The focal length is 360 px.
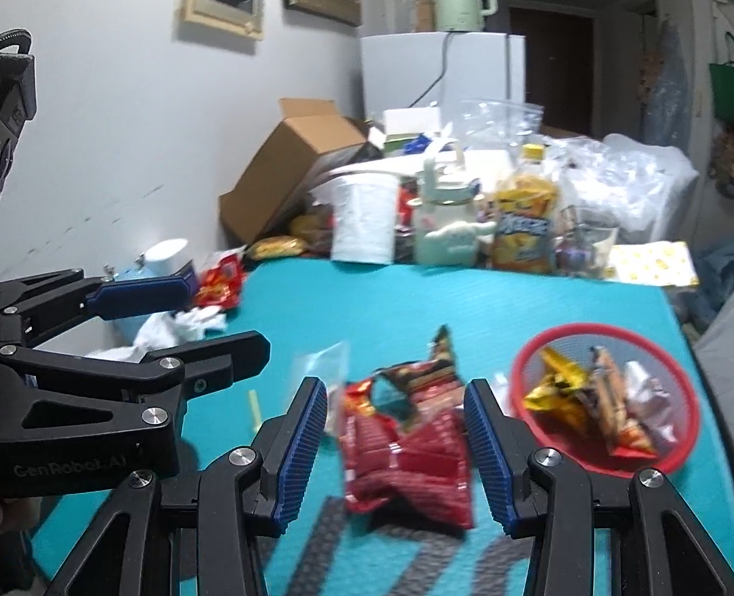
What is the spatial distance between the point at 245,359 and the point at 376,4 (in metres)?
1.710

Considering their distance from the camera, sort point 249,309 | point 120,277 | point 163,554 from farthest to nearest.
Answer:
point 249,309 > point 120,277 > point 163,554

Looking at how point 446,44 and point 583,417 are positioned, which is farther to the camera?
point 446,44

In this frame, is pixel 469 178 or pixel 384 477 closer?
pixel 384 477

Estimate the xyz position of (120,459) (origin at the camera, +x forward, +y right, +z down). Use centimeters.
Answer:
(7.2, -6.5, 4.2)

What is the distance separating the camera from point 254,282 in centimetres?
54.3

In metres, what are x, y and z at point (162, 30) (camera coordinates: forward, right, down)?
(0.387, -0.337, -0.418)

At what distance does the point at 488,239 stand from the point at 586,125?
142.51 inches

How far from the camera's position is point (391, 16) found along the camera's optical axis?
4.395 ft

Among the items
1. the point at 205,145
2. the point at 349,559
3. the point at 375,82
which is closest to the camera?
the point at 349,559

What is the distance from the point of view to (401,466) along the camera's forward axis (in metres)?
0.229

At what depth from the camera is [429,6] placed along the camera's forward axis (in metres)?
0.923

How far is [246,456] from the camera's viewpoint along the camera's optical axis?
0.252ft

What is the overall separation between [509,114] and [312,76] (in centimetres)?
55.7

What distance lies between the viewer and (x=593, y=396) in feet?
0.753

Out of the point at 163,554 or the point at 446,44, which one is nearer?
the point at 163,554

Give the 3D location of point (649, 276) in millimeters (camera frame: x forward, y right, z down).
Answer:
(420, 420, -31)

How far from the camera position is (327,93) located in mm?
969

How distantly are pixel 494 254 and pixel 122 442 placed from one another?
0.508 metres

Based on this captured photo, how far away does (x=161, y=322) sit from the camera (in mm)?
412

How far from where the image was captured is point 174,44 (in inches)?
16.61

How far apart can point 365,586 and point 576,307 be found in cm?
38.5

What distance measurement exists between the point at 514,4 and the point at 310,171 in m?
3.754
